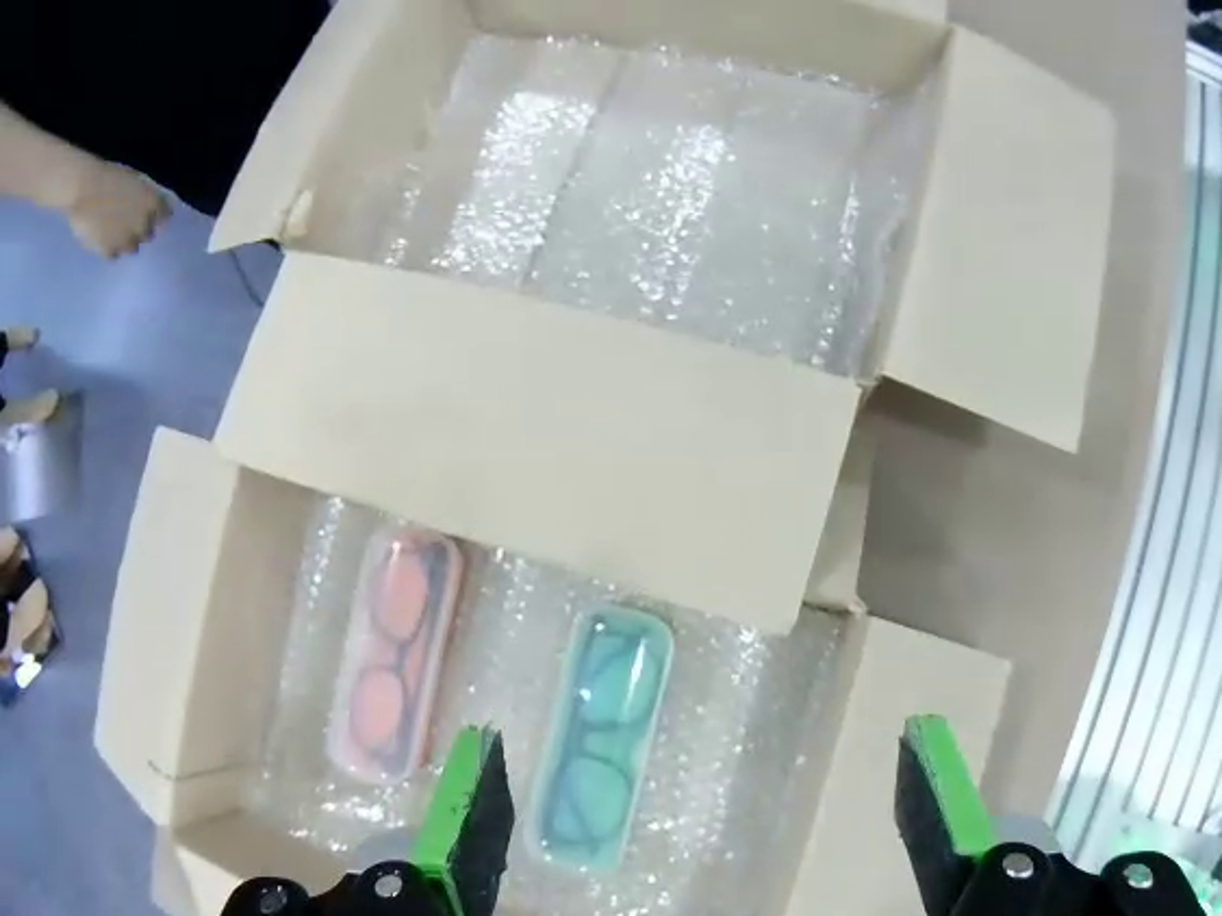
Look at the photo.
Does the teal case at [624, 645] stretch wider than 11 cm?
No.

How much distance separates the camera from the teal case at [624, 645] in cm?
44.0

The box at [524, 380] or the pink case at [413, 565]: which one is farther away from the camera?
pink case

